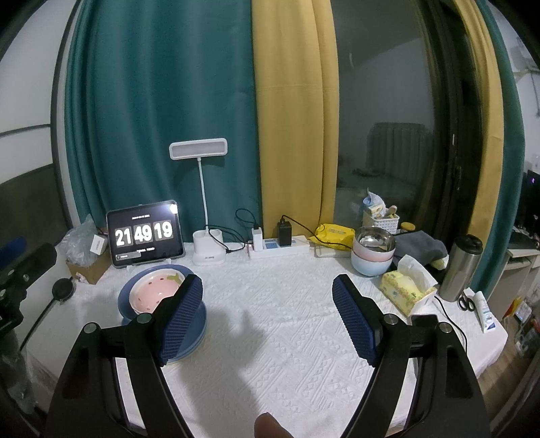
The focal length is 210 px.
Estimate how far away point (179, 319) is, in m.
0.082
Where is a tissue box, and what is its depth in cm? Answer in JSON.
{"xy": [400, 289], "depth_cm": 36.9}
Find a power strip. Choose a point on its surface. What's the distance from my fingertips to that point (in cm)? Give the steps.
Where the fingertips would meet: pixel (268, 277), depth ≈ 12.9 cm
Power strip: pixel (299, 244), depth ≈ 63.8 cm
Forward = object depth - fingertip depth = 63.8 - 12.9 = 50.9 cm
Right of the fingertips ≈ 9.8 cm
Down from the fingertips ≈ 3.8 cm
Distance = √(forward² + right² + down²) = √(50.9² + 9.8² + 3.8²) = 52.0 cm
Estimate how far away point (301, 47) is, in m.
0.396
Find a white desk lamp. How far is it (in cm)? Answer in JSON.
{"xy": [209, 251], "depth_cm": 61.3}
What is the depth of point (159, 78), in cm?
46.0
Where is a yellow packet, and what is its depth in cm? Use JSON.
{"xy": [332, 233], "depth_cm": 61.1}
